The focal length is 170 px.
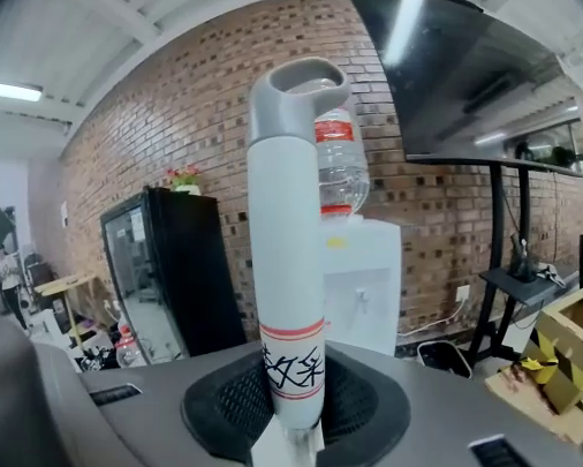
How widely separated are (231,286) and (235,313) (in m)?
0.151

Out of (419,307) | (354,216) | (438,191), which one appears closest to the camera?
(354,216)

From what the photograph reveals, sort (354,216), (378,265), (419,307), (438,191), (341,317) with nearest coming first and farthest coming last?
(378,265), (341,317), (354,216), (438,191), (419,307)

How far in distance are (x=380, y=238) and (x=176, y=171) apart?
1.100 m

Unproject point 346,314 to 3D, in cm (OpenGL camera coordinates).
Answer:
(14.3, -21.2, -41.6)

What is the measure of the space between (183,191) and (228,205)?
265 mm

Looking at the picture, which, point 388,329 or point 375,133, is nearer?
point 388,329

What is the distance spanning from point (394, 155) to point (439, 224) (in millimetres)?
408

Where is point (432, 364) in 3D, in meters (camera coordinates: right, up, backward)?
(0.695, -0.641, -0.568)

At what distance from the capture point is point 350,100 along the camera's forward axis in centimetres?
44.8

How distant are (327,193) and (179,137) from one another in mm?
1004

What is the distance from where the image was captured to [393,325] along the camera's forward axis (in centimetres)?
39.5

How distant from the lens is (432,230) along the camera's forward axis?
28.03 inches

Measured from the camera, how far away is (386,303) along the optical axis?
39.0 centimetres

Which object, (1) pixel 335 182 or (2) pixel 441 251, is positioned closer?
(1) pixel 335 182

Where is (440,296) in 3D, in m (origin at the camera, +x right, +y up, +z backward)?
(0.822, -0.339, -0.734)

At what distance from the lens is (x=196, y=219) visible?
0.692 m

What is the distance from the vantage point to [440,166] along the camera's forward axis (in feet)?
2.186

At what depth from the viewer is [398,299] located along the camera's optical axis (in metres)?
0.385

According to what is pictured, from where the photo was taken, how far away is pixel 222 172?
0.862 metres

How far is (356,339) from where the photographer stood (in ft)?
1.395

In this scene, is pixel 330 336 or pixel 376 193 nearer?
pixel 330 336

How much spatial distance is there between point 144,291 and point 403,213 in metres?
1.152
